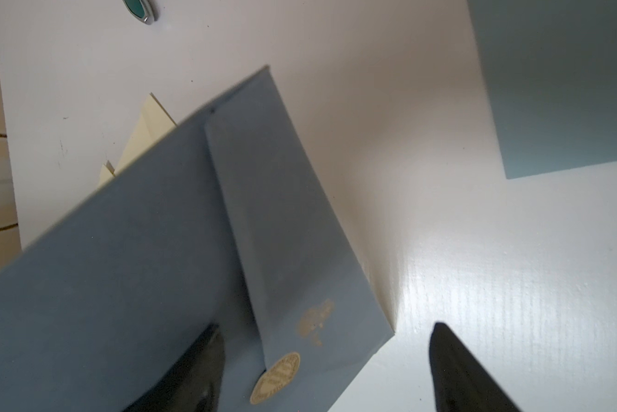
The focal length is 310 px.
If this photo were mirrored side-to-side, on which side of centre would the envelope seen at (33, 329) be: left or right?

Right.

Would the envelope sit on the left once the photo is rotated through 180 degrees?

No.

